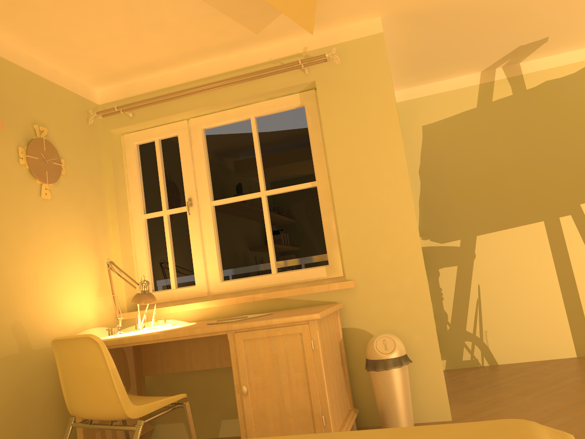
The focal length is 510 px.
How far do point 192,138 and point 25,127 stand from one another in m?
1.04

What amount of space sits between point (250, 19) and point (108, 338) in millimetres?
1969

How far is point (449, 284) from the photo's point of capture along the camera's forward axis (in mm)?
4199

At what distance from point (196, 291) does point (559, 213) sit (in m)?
2.89

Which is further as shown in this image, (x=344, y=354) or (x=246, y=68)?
(x=246, y=68)

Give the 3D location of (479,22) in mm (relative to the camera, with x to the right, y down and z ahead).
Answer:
(1239, -1311, 3365)

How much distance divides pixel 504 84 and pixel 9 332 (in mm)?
3975

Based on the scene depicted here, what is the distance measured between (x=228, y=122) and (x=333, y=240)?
1085 millimetres

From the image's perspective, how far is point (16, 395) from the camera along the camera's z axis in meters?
2.46

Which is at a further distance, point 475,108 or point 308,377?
point 475,108

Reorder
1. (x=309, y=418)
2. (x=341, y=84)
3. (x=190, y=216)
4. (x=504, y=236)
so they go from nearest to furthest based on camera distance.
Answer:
(x=309, y=418) < (x=341, y=84) < (x=190, y=216) < (x=504, y=236)

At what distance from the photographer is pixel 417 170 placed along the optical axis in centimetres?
434

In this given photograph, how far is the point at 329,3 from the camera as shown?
2.88 metres

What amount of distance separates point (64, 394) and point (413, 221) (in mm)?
2020

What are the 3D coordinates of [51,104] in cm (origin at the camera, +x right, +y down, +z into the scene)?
(-146, -70, 307)

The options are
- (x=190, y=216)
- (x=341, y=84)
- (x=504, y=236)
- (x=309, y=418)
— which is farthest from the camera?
(x=504, y=236)

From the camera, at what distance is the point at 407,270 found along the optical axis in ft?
9.62

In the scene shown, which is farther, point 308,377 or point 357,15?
point 357,15

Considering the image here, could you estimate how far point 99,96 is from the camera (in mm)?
3573

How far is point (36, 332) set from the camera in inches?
104

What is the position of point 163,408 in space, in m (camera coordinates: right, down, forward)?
(-0.83, 1.21, 3.25)

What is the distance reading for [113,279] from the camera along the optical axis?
337 cm

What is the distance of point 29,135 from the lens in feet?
9.35
